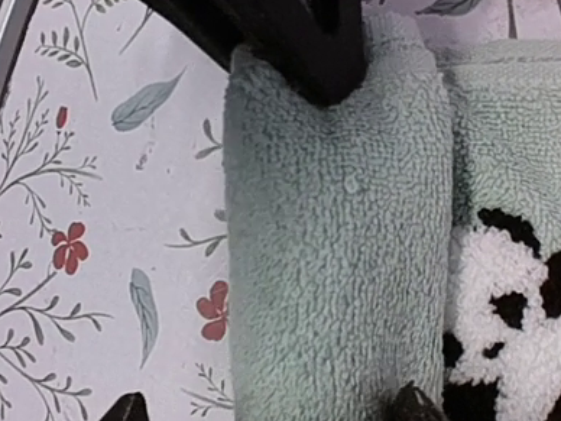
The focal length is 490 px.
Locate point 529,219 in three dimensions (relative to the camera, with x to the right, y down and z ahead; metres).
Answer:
(0.061, 0.003, 0.111)

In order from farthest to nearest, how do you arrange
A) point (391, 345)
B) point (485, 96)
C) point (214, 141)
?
point (214, 141), point (485, 96), point (391, 345)

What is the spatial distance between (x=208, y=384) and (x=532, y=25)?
143 mm

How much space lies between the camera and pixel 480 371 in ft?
0.355

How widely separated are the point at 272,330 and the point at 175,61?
10.2 cm

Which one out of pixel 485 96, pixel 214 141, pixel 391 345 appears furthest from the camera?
pixel 214 141

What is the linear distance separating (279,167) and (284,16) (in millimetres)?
30

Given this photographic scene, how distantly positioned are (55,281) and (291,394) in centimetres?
11.2

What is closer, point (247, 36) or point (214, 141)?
point (247, 36)

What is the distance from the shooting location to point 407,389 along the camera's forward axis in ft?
0.305

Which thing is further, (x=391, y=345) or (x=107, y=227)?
(x=107, y=227)

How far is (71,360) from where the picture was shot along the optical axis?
161 millimetres

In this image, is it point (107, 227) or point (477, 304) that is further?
point (107, 227)

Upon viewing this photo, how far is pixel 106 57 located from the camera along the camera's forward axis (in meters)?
0.167

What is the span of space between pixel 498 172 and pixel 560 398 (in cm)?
5.8

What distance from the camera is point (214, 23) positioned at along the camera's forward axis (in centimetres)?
10.0

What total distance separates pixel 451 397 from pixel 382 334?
1.32 inches

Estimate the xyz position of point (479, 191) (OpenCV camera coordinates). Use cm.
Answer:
(4.9, -0.4, 11.5)

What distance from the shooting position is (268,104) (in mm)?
100

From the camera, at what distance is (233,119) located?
0.103 m

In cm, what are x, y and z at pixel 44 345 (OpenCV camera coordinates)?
(-8.7, 5.2, 16.5)

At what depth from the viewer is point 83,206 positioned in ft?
0.537

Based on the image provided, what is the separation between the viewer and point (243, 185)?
0.101m
